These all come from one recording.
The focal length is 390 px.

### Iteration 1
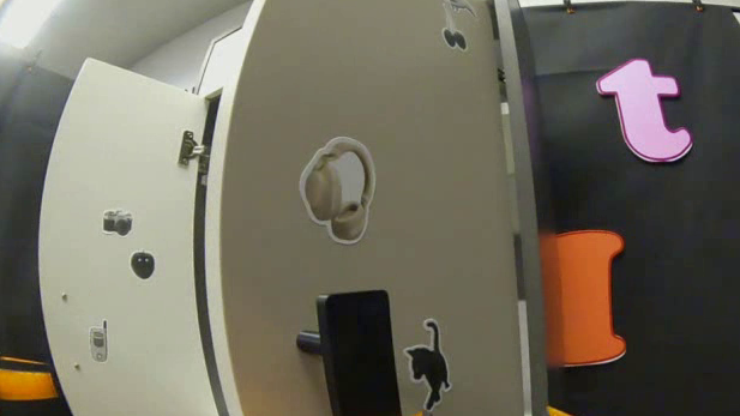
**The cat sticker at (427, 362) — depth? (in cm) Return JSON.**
{"value_cm": 17.5}

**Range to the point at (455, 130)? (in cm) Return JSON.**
{"value_cm": 23.4}


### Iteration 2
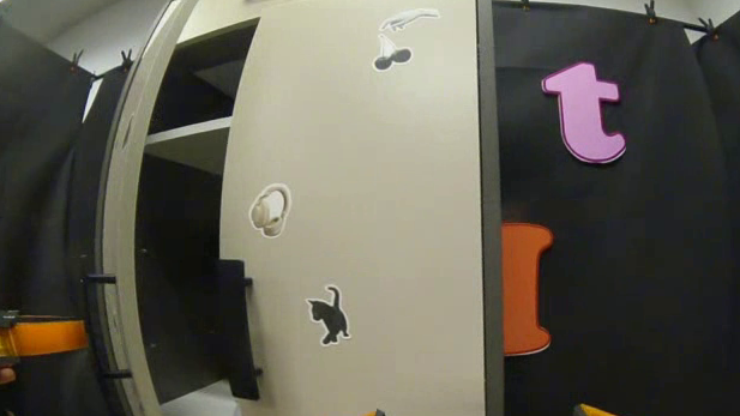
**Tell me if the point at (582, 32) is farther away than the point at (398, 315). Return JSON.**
{"value": true}

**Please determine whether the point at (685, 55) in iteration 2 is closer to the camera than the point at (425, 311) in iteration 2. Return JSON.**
{"value": false}

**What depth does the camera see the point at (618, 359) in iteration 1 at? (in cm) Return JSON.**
{"value_cm": 47.2}

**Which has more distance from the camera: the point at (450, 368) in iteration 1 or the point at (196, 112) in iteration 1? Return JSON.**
{"value": "point at (196, 112) in iteration 1"}

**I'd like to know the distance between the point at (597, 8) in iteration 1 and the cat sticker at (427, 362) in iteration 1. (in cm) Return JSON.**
{"value_cm": 82.7}

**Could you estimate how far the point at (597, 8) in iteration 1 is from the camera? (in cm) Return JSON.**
{"value_cm": 59.7}

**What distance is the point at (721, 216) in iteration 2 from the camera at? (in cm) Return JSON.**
{"value_cm": 48.2}

